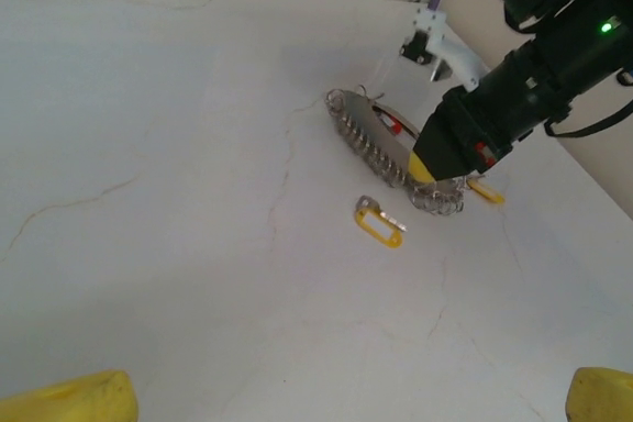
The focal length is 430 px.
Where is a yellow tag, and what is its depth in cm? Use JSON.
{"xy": [368, 219], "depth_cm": 39.0}
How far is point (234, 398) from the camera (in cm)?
25.5
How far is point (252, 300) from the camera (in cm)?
29.7
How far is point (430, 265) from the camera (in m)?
0.40
